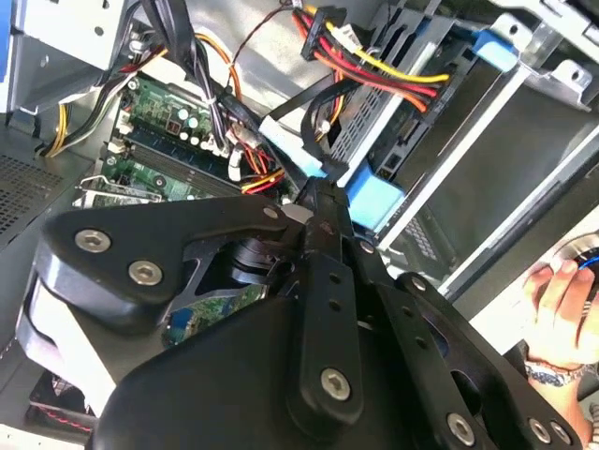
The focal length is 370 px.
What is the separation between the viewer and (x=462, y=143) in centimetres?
17.4

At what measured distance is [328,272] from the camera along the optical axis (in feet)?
0.306

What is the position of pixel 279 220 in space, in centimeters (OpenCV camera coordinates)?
(-0.6, -0.1, 11.7)

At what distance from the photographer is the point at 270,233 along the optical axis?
0.111 metres

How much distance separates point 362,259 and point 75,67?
18.5 cm

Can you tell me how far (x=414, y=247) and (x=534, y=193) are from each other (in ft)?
0.265

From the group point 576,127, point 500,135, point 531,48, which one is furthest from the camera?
point 500,135

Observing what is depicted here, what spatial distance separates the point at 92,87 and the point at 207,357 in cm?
21.7

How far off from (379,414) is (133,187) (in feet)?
1.039

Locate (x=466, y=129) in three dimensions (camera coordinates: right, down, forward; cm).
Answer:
(7.9, -4.4, 17.3)

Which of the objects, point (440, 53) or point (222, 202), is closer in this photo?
point (222, 202)

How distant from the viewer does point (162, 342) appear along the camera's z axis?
7.1 cm

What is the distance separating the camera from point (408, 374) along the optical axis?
0.074 m

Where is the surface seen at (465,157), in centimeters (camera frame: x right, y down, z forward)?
(12.3, -4.9, 27.1)

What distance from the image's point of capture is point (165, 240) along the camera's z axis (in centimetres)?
8.2

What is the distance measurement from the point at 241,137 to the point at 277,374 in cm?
21.5

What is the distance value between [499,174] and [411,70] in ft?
0.356

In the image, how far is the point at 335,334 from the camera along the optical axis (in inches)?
2.90

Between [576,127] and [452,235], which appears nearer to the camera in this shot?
[576,127]

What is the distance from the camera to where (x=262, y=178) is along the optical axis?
264 mm

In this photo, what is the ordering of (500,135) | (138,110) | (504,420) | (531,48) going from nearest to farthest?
1. (504,420)
2. (531,48)
3. (500,135)
4. (138,110)

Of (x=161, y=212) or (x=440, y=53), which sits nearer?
(x=161, y=212)

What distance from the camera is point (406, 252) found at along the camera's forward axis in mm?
228
